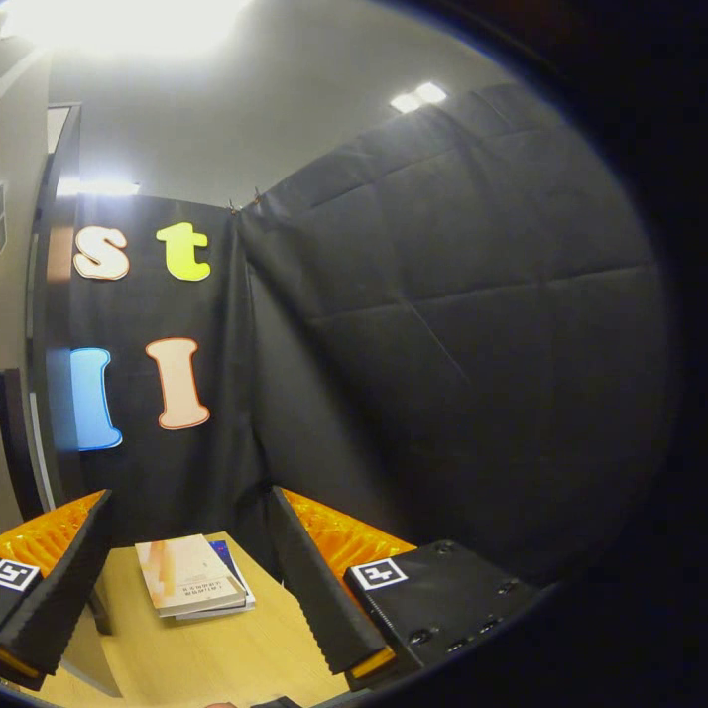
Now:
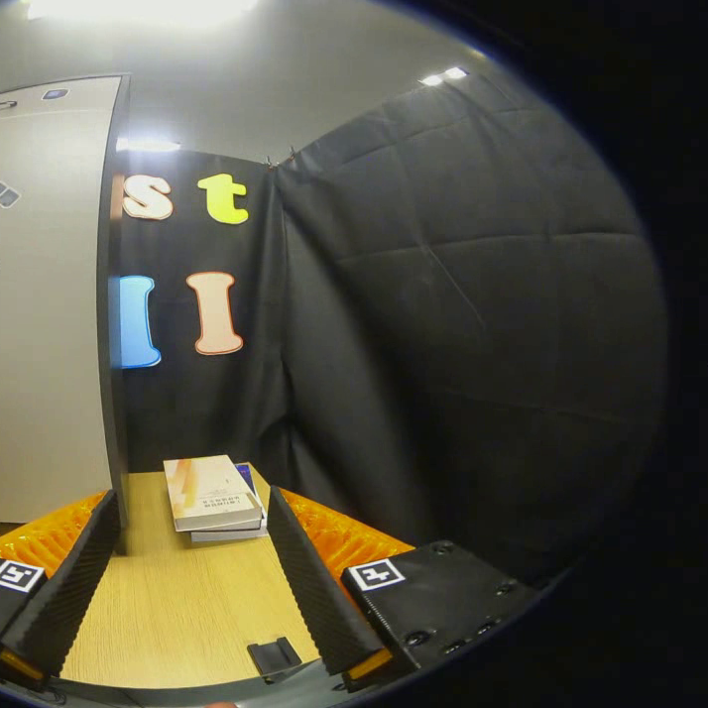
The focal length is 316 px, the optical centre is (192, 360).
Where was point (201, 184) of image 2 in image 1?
[160, 236]
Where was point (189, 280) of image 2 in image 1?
[149, 348]
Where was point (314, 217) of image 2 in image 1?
[281, 270]
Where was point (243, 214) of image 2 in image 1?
[205, 269]
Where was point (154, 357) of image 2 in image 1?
[114, 438]
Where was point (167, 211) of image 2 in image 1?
[122, 269]
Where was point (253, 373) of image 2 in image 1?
[222, 445]
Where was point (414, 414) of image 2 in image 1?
[399, 479]
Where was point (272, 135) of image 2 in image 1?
[236, 175]
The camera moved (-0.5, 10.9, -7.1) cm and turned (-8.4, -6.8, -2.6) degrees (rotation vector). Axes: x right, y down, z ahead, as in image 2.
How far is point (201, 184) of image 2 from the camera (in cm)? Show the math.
Same point in image 1: (160, 236)
Lens distortion: too large to triangulate
Depth by eye ≈ 102.0 cm
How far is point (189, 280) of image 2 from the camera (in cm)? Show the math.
Same point in image 1: (149, 348)
Lens distortion: too large to triangulate
Depth by eye ≈ 97.5 cm
